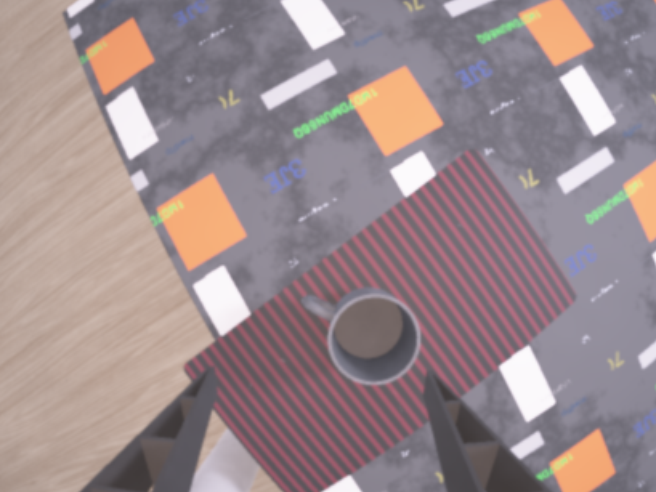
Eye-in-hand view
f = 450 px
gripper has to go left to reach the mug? no
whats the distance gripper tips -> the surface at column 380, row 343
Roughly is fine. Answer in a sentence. The straight-line distance between the gripper tips and the surface at column 380, row 343 is 366 mm.
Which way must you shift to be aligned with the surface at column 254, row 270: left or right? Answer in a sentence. To bring the tool in line with the surface at column 254, row 270, nudge it left.
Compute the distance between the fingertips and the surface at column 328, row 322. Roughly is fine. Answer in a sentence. The surface at column 328, row 322 is located 363 mm from the end effector's fingertips.
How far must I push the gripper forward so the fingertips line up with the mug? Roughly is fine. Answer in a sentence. The gripper's remaining advance to be level with the mug is 323 mm.
